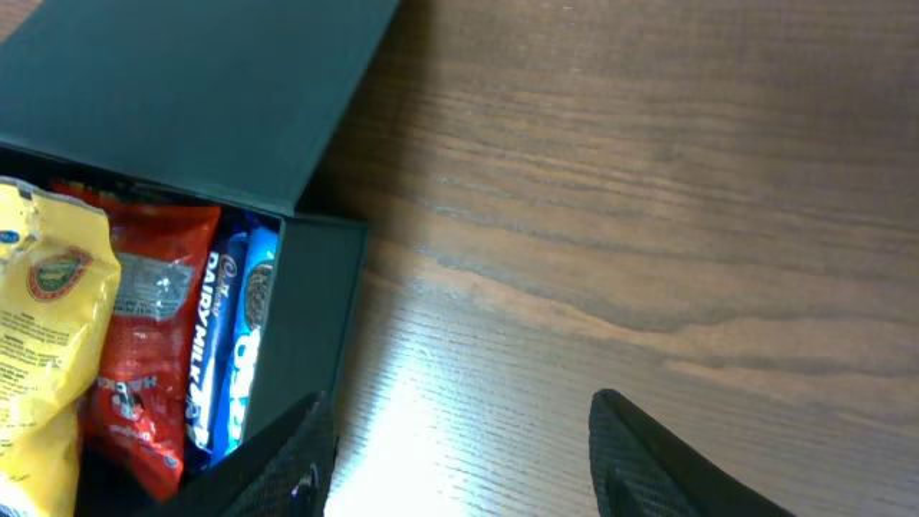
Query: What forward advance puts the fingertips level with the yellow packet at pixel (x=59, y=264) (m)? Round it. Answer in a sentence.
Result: Looking down the gripper's axis, the fingertips are behind the yellow packet at pixel (x=59, y=264) by 0.12 m.
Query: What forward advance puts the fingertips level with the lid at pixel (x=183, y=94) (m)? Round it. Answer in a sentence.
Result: Looking down the gripper's axis, the fingertips are behind the lid at pixel (x=183, y=94) by 0.16 m.
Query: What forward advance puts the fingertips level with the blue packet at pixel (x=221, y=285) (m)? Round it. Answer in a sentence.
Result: Looking down the gripper's axis, the fingertips are behind the blue packet at pixel (x=221, y=285) by 0.14 m.
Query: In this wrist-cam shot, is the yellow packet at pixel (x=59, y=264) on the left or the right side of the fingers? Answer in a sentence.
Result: To reach the yellow packet at pixel (x=59, y=264), the hand has to go left.
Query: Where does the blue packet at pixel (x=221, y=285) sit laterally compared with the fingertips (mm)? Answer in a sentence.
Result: The left-right offset of the blue packet at pixel (x=221, y=285) with respect to the end effector is 123 mm left.
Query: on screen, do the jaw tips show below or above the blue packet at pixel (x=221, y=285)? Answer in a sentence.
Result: In the photo, the jaw tips are below the blue packet at pixel (x=221, y=285).
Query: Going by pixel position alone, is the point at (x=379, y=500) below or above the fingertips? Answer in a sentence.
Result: The point at (x=379, y=500) appears below the fingertips in the photo.
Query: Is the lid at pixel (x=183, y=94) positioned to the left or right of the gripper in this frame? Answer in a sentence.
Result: The lateral correction needed for the lid at pixel (x=183, y=94) is to the left.
